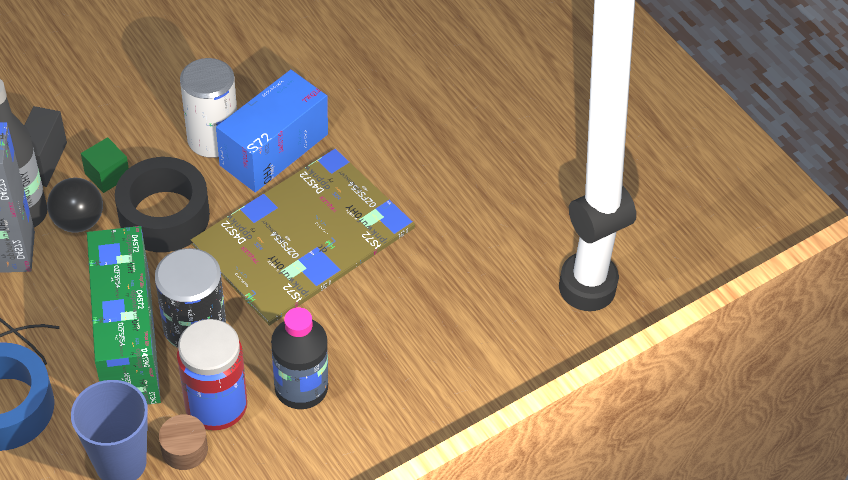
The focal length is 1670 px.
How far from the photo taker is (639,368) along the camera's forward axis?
5.430 ft

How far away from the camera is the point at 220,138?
6.780 ft

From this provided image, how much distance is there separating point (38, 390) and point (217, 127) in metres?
0.40

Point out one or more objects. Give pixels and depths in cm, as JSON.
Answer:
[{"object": "ball", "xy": [75, 205], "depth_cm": 199.8}]

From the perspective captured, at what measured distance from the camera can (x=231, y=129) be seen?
205.3 cm

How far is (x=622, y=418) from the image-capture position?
172.7 centimetres

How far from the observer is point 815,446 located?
7.241 feet

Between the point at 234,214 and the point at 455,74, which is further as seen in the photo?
the point at 455,74

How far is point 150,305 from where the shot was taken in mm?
1933

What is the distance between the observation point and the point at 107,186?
208.1cm

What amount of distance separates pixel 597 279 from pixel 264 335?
398mm

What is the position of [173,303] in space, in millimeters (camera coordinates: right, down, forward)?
(-281, 71, 1872)

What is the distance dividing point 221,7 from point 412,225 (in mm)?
455

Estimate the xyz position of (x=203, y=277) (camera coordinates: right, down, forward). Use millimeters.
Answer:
(-248, 42, 1880)

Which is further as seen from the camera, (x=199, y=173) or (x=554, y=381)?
(x=199, y=173)

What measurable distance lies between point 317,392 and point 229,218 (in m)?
0.28

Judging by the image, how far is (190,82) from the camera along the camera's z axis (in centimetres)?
203.6

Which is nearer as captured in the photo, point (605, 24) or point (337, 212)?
point (605, 24)
